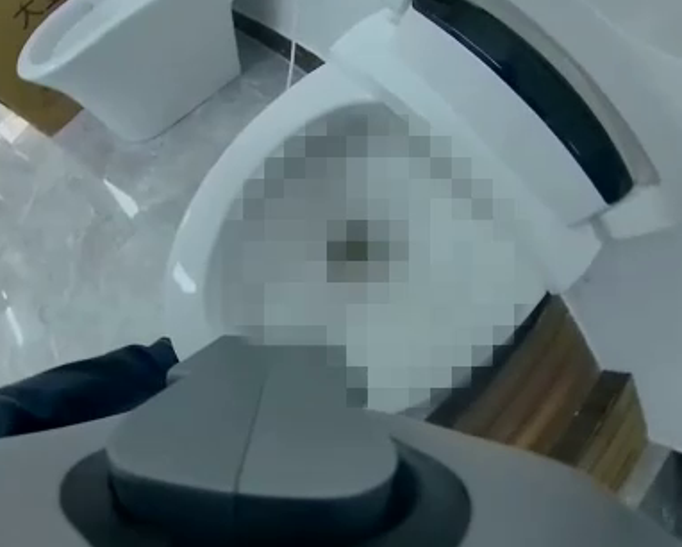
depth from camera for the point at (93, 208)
600 mm
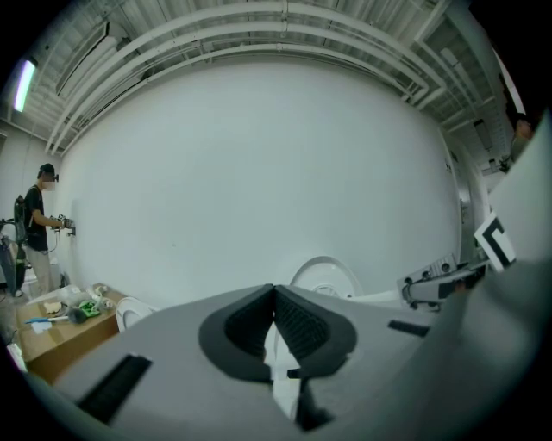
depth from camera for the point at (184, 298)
545 mm
